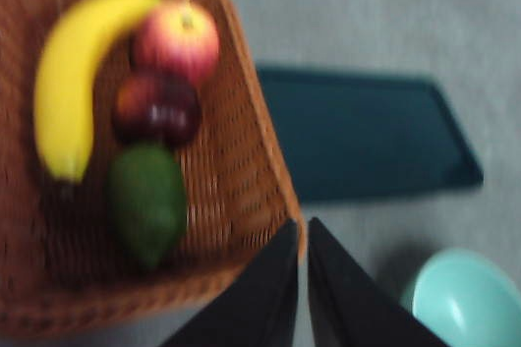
**Question:** tool tip to the brown wicker basket at (245,125), distance please
(in inches)
**Answer:** 9.9 inches

**Question:** Find the teal bowl. Give the pixel, then the depth in inches.
**Answer:** (473,306), 15.8 inches

**Question:** Point to the yellow banana, then give the depth in inches.
**Answer:** (73,76), 12.7 inches

**Question:** Sideways, where's the avocado at (146,201) compared to the fingertips (inches)?
**Answer:** 4.0 inches to the left

